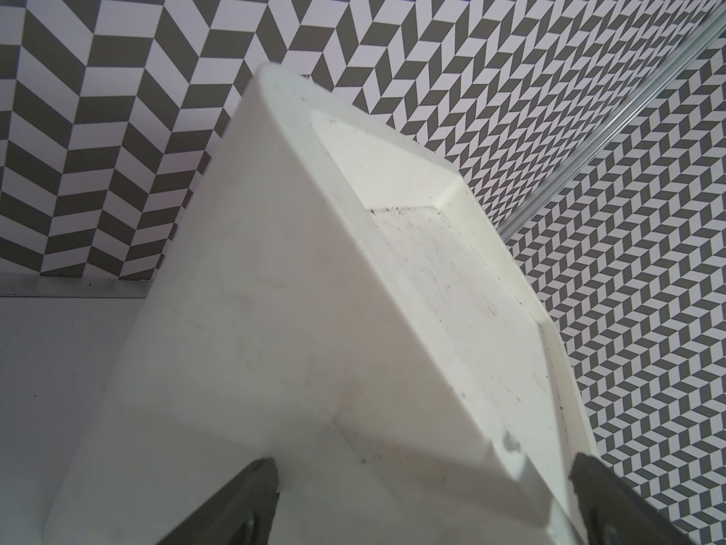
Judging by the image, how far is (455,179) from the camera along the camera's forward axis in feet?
0.866

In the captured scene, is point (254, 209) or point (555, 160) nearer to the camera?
point (254, 209)

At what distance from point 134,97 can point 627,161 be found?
815 mm

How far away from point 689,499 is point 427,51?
34.75 inches

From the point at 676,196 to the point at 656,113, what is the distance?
169 millimetres

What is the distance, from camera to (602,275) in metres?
0.616

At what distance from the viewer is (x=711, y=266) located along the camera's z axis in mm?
492

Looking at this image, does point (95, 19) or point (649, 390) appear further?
point (649, 390)

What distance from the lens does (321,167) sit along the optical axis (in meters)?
0.088

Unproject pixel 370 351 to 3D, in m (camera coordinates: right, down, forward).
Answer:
(0.003, 0.019, 0.077)

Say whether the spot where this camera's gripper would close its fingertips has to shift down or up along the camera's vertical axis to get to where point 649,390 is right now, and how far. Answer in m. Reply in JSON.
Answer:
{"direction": "down", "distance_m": 0.176}

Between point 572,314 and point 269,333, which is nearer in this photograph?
point 269,333

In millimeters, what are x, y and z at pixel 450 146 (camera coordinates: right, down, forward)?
(135, -175, 451)

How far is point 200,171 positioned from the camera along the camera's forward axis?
0.317 meters

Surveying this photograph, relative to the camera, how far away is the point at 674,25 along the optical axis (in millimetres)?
476

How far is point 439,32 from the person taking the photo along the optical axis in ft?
1.039

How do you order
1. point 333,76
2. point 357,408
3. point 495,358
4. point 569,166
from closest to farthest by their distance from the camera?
1. point 357,408
2. point 495,358
3. point 333,76
4. point 569,166

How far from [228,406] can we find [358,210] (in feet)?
0.230

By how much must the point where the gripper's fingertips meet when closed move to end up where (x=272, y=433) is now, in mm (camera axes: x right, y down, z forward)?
(-42, -11, 3)

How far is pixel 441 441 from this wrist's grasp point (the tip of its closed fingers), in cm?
2.7

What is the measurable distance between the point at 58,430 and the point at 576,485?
318 mm

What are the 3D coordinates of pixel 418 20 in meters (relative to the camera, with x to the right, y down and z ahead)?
(0.056, -0.224, 0.300)

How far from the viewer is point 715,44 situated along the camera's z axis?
0.505 m

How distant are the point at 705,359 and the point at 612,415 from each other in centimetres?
20.6

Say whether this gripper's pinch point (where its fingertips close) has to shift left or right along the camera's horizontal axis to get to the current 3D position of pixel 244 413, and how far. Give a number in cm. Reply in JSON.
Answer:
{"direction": "left", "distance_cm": 5.1}

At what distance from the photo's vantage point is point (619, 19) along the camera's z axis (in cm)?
41.2

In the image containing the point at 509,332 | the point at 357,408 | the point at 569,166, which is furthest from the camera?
the point at 569,166
